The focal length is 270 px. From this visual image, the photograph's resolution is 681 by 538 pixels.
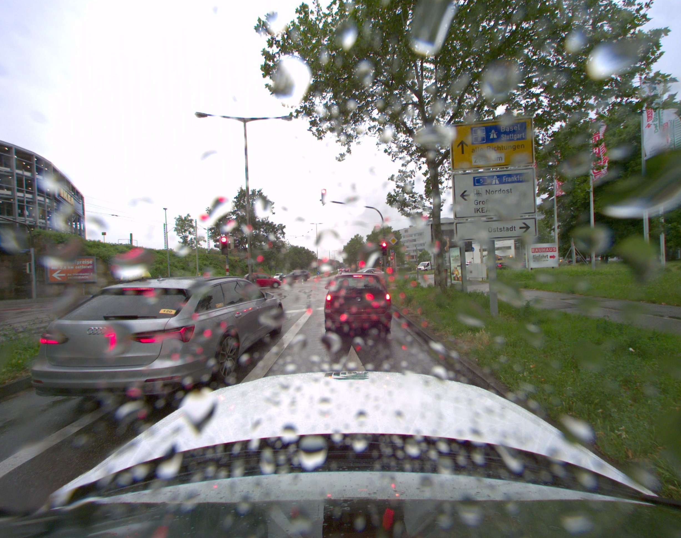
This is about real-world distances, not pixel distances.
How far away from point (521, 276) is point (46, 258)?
4435cm

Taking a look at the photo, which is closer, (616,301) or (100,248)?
(616,301)

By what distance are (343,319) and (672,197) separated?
10.2m

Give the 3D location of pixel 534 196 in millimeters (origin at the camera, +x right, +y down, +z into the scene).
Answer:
(4737, -1728, 6523)

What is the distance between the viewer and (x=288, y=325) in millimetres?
7454

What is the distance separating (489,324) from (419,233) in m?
2.73

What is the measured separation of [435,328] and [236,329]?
203 inches

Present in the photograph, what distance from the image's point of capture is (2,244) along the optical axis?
87.8 feet

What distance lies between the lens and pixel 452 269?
6.95 metres

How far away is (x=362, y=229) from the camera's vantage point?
665 inches

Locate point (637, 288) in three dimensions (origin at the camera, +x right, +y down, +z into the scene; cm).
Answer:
(1131, 74, 1013)

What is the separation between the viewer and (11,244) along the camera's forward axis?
27562 millimetres

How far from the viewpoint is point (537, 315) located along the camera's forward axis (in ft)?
20.1

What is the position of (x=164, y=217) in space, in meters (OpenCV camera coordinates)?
(-22.86, -6.57, 35.38)

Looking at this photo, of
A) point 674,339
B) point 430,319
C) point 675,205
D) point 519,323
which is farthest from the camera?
point 675,205

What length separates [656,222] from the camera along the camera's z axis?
336 inches

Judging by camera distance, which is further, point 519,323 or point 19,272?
point 19,272

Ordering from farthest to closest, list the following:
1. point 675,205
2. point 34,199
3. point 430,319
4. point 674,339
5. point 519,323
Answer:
1. point 34,199
2. point 675,205
3. point 430,319
4. point 519,323
5. point 674,339

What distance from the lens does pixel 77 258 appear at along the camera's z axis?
97.9 feet

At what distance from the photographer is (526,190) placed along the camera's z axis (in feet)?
21.5

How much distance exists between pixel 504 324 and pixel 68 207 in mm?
100846

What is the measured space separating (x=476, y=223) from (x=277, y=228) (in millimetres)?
62116

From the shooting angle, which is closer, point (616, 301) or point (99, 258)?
point (616, 301)
